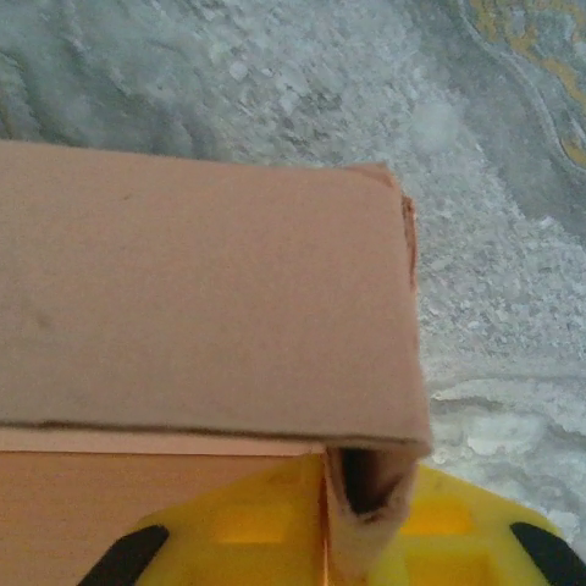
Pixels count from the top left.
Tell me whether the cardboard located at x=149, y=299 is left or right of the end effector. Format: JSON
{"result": "left"}
